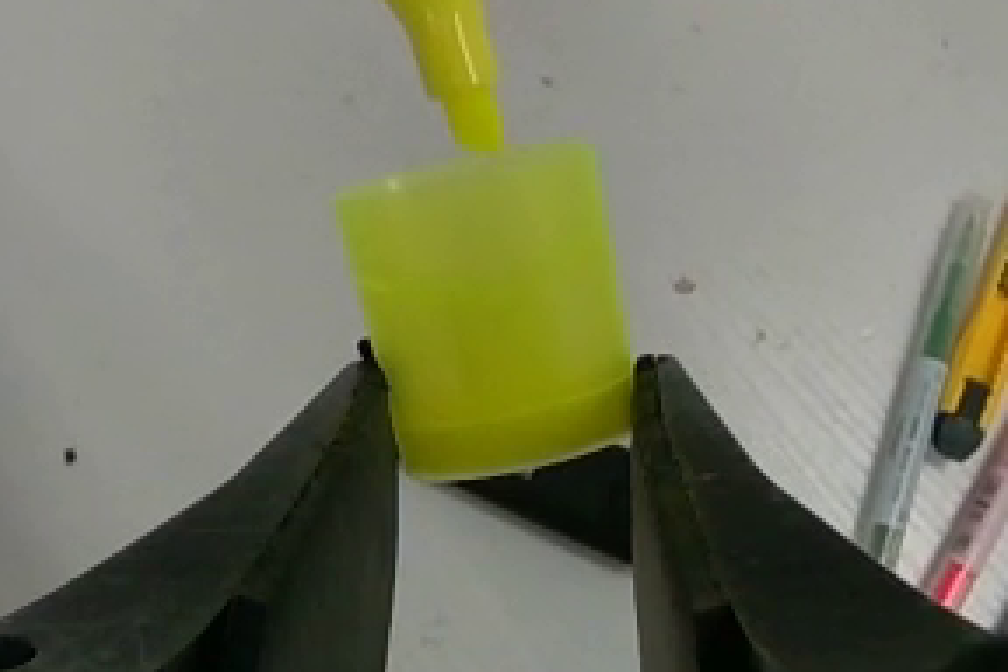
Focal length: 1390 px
Give me the range from the camera to the yellow cap at pixel (477, 253).
A: 14 cm B: 21 cm C: 30 cm
A: 14 cm
For a 5.9 cm opening, is the yellow cap at pixel (477, 253) narrow enough?
A: Yes B: No
A: Yes
